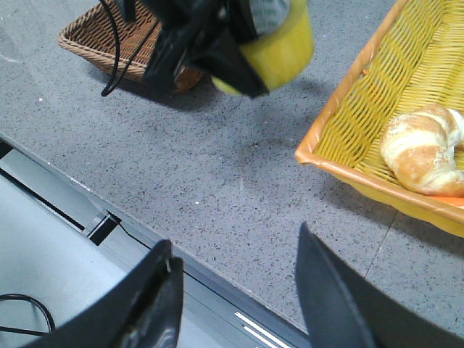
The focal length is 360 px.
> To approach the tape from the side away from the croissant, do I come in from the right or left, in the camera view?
Left
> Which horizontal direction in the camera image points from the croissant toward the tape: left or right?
Left
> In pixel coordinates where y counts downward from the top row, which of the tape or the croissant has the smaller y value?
The tape
